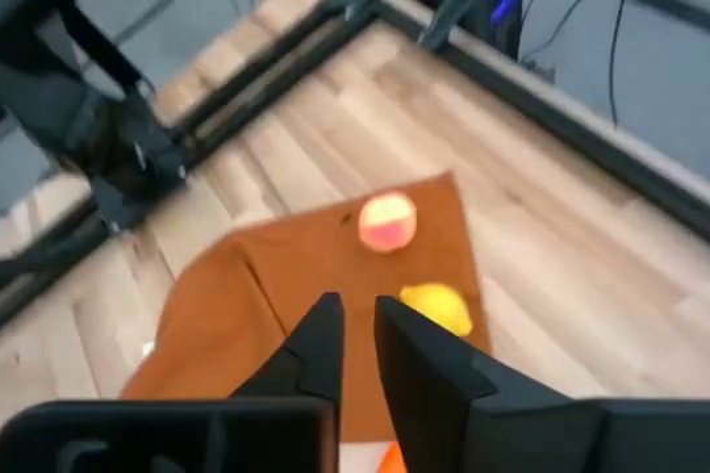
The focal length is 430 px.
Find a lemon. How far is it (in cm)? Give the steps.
Pixel: (433, 297)
Edges: (414, 287), (471, 322)
Size in the image = √((471 − 414)² + (322 − 287)²) = 67 px
Physical size ≈ 5.1 cm
Distance from the camera = focal length × physical size / size in the image = 430 × 5.1 / 67 = 32.7 cm
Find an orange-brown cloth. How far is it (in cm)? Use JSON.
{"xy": [251, 284], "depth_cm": 42.8}
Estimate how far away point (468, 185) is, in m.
0.409
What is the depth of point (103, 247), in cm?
54.3
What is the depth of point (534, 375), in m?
0.331
